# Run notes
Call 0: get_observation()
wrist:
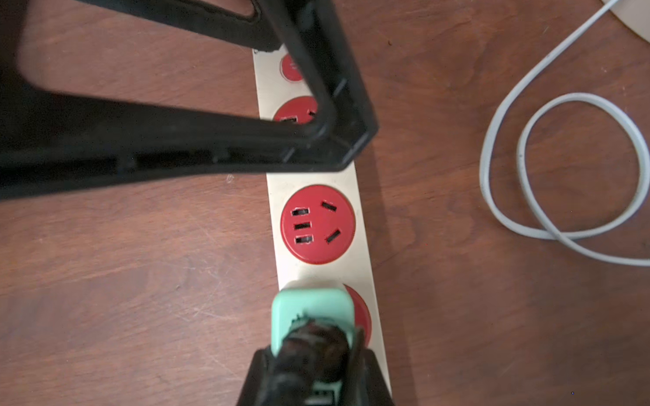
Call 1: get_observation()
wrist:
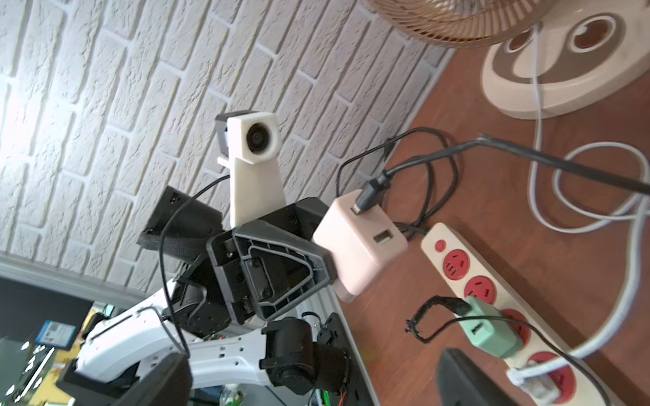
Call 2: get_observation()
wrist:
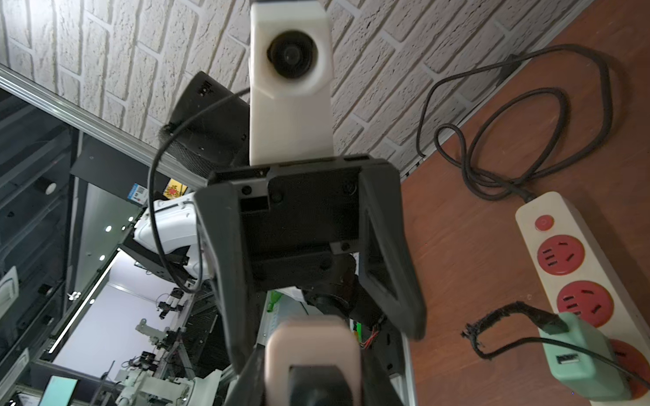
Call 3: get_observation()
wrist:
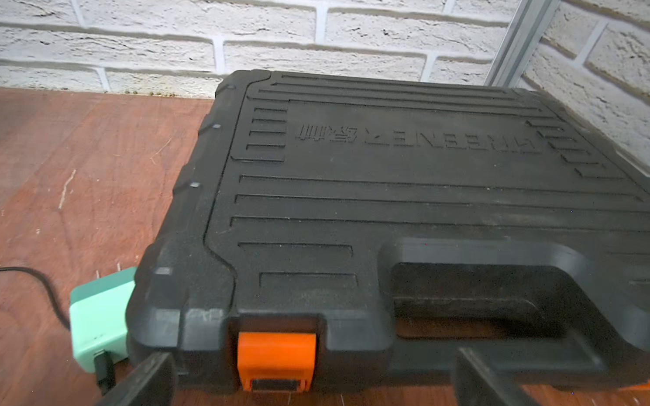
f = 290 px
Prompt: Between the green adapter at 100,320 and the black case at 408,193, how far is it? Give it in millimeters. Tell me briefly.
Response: 194 mm

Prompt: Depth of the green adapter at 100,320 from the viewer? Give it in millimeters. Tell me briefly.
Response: That's 163 mm.

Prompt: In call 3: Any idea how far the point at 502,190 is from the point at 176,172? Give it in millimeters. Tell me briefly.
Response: 284 mm

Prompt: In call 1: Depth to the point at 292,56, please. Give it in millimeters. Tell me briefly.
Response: Approximately 582 mm.

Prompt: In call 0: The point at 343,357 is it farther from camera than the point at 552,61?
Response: no

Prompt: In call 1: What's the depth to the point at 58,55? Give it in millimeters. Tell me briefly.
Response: 491 mm from the camera.

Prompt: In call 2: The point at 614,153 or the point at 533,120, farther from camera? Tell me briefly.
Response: The point at 533,120 is the farther one.

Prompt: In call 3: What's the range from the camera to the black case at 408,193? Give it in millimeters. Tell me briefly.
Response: It's 188 mm away.

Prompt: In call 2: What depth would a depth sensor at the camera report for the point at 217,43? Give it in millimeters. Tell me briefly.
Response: About 545 mm.

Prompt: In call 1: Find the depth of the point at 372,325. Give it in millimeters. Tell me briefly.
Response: Roughly 486 mm.

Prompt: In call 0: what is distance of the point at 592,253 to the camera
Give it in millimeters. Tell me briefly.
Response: 161 mm or so.

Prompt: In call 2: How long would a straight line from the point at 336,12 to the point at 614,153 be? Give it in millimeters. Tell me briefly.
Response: About 423 mm.

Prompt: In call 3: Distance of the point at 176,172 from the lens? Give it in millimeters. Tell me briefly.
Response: Approximately 292 mm.

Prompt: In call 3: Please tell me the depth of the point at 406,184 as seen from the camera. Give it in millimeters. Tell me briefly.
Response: Roughly 195 mm.

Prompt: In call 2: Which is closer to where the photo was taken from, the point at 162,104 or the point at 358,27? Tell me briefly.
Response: The point at 358,27.

